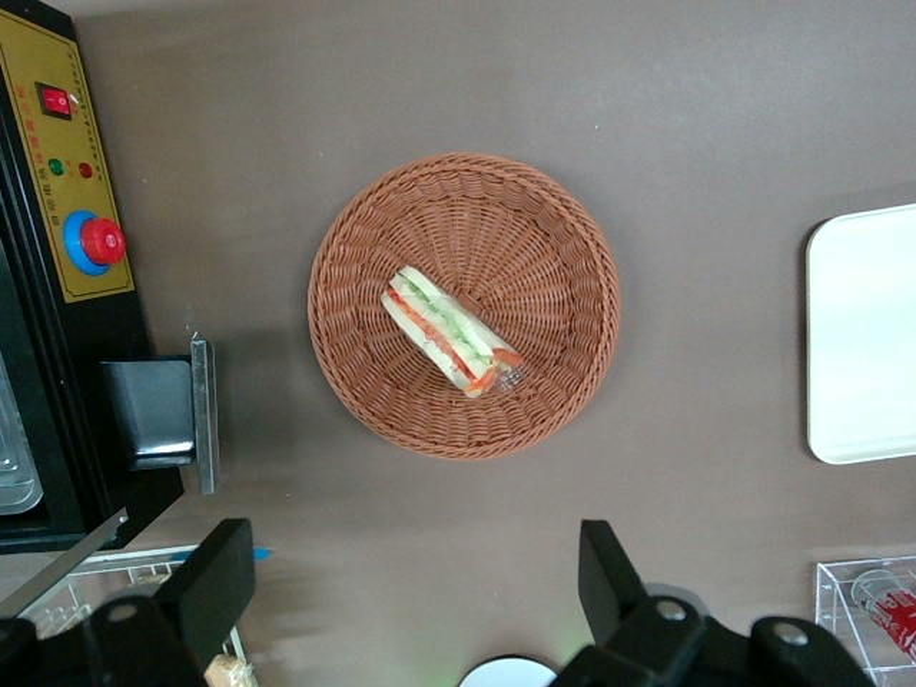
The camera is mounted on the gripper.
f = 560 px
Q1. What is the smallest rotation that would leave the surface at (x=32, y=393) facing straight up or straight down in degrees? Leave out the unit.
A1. 2

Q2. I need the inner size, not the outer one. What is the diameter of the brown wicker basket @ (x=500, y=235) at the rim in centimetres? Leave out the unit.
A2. 27.2

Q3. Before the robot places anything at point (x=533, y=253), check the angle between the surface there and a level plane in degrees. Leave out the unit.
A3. 6

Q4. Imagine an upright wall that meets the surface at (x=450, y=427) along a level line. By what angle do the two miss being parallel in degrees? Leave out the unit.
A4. 39

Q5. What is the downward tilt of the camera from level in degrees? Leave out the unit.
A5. 75

